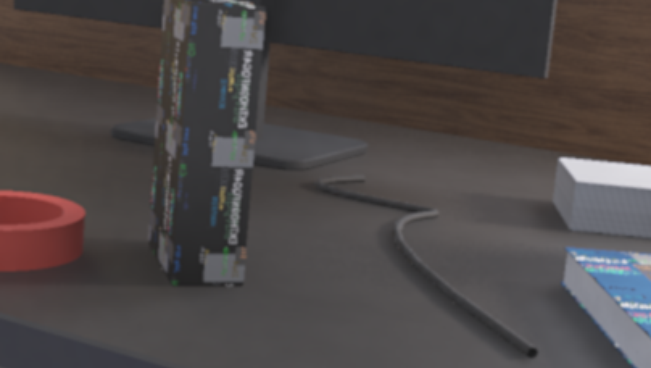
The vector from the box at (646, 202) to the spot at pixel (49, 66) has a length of 0.96 meters.
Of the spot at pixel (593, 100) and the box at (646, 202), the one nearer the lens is the box at (646, 202).
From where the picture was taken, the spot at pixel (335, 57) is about 1.39 meters away.
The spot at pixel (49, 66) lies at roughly 1.59 meters from the camera.
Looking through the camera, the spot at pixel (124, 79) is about 1.54 meters away.
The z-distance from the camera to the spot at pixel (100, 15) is 1.20 meters.
